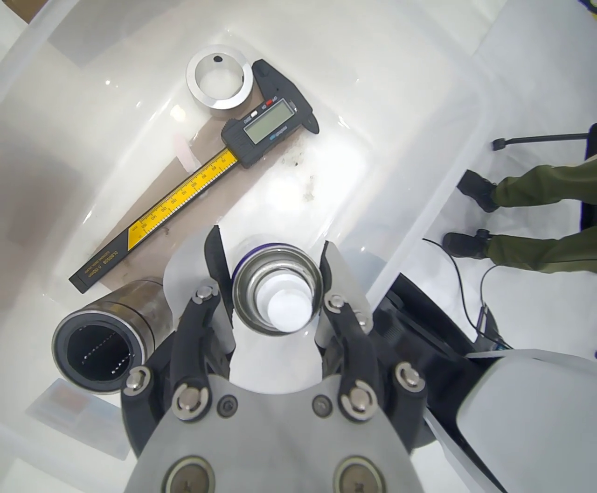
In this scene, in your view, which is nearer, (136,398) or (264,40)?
(136,398)

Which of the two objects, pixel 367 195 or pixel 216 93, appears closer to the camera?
pixel 216 93

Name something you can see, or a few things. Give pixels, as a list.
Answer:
- clear bin [372,116]

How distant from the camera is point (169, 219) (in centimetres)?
17.4

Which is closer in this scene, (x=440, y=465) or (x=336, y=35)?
(x=336, y=35)

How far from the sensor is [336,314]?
89mm

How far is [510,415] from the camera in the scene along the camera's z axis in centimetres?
24.9

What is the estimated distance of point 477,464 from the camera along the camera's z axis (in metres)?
0.262

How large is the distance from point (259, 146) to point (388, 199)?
0.376ft

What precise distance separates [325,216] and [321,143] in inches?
2.55

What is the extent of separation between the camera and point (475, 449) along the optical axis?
0.839 feet

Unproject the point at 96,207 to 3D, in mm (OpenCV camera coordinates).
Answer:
(-149, -33, 172)

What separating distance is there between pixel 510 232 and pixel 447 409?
3.698 feet

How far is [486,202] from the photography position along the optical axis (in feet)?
3.227

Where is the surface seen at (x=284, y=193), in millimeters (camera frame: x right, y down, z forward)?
(1, -48, 194)

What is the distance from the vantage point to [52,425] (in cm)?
10.9

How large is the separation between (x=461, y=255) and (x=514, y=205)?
28.9cm

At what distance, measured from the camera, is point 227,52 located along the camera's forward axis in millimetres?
168
